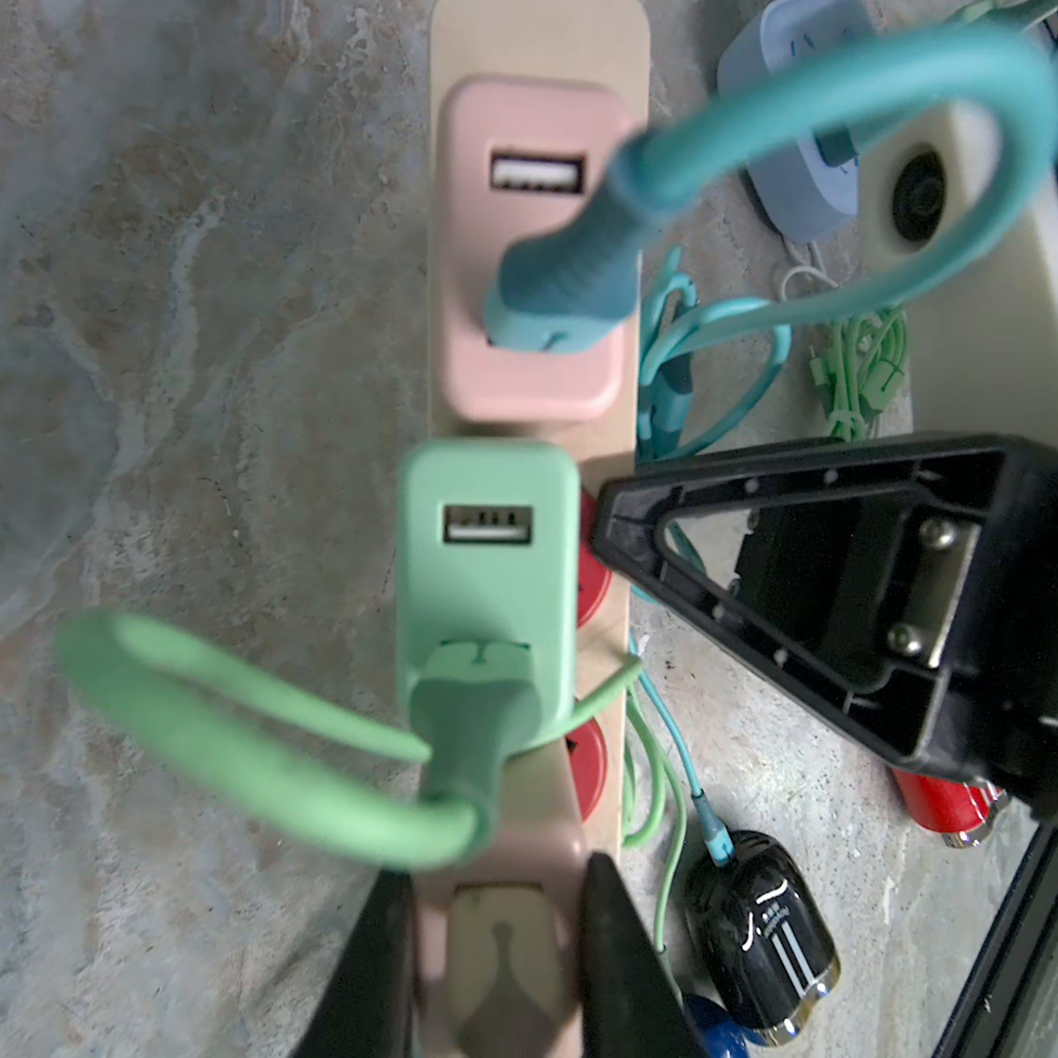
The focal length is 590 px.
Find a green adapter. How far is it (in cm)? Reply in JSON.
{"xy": [487, 526], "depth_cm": 8.9}
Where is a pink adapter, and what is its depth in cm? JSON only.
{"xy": [528, 137], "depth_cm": 9.0}
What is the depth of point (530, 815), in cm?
7.8
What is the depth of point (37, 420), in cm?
17.2
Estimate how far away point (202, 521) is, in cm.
18.8
